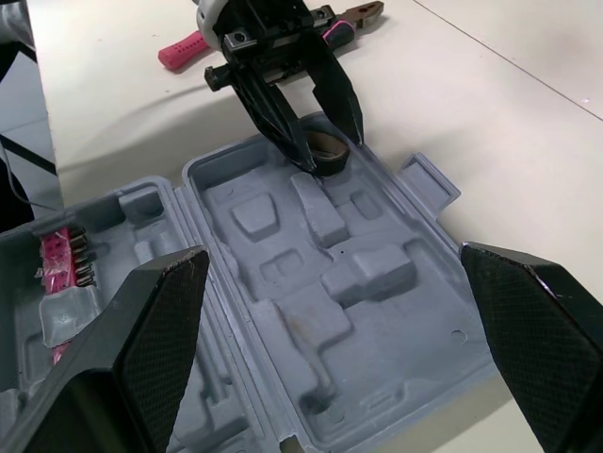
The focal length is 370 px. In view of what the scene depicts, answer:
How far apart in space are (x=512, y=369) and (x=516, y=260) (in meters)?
0.024

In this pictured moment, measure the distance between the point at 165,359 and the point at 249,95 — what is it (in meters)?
0.188

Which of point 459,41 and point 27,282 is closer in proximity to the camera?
point 27,282

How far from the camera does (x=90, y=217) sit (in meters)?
0.236

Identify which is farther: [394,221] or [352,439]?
[394,221]

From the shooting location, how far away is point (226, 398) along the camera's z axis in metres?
0.170

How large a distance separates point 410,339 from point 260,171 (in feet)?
0.484

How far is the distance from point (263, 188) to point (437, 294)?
13.0 centimetres

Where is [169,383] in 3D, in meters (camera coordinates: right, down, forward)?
(-0.027, 0.030, 0.072)

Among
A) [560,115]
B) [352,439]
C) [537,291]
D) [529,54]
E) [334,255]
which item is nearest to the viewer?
[537,291]

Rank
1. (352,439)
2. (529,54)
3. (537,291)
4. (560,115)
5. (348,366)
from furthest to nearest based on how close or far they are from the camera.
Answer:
(529,54) → (560,115) → (348,366) → (352,439) → (537,291)

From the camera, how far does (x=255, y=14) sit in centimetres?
20.1

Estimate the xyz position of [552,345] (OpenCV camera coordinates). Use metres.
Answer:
(0.045, 0.021, 0.066)

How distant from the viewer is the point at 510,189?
246 millimetres

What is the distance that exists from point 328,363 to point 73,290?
0.146 metres

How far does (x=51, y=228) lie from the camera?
0.226 metres

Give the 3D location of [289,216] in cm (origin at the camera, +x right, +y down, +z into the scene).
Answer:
(-1.0, -0.8, 23.6)

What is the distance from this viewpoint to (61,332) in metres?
0.188

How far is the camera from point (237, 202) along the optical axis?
0.804ft

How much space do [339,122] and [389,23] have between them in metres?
0.205

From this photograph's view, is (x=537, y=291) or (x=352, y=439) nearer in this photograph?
(x=537, y=291)

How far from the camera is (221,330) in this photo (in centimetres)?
18.6

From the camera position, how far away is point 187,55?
0.346 meters
